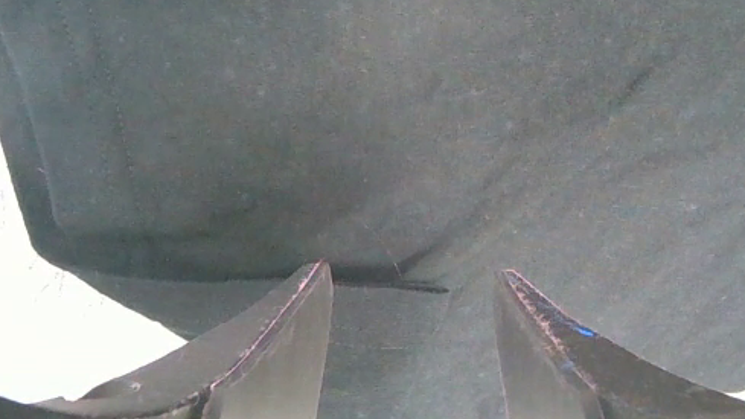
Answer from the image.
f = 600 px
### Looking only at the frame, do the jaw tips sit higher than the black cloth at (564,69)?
No

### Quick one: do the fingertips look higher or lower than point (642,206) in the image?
Lower

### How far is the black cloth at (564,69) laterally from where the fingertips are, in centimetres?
4.8 centimetres right

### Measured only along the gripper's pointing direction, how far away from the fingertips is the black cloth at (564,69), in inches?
Approx. 2.9 inches

